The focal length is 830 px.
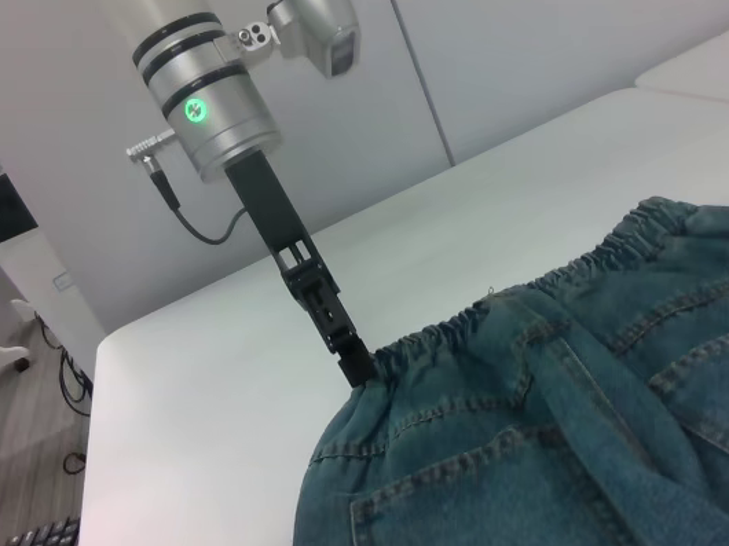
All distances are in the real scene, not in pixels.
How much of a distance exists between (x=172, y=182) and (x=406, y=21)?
0.833ft

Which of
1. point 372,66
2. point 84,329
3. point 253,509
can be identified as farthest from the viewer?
point 84,329

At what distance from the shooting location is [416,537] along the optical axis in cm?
36.0

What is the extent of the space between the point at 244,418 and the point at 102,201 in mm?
316

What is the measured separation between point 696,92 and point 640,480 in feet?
1.61

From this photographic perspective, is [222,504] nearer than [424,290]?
Yes

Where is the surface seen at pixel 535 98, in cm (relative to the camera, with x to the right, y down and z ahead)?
(16.4, -16.7, 79.7)

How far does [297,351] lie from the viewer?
0.59 m

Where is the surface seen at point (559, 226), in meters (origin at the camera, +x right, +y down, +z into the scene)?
(0.140, -0.034, 0.598)

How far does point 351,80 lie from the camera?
74.9 centimetres

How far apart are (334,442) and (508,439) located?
0.10m

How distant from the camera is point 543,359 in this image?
16.50 inches

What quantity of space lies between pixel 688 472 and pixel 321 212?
52.2 cm

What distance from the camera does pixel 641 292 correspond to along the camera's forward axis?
45.2 cm

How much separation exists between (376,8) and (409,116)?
10.1 centimetres

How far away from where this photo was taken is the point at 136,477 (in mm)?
520

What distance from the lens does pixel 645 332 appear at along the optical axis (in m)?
0.42

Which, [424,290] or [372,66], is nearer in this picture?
[424,290]

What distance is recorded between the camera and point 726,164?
0.58m

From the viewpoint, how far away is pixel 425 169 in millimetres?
805

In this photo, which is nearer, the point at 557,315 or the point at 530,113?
the point at 557,315

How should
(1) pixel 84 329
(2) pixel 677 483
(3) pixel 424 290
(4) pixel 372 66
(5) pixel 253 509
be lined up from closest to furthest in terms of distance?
(2) pixel 677 483 → (5) pixel 253 509 → (3) pixel 424 290 → (4) pixel 372 66 → (1) pixel 84 329

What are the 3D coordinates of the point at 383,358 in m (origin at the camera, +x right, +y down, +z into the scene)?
(0.011, 0.050, 0.489)
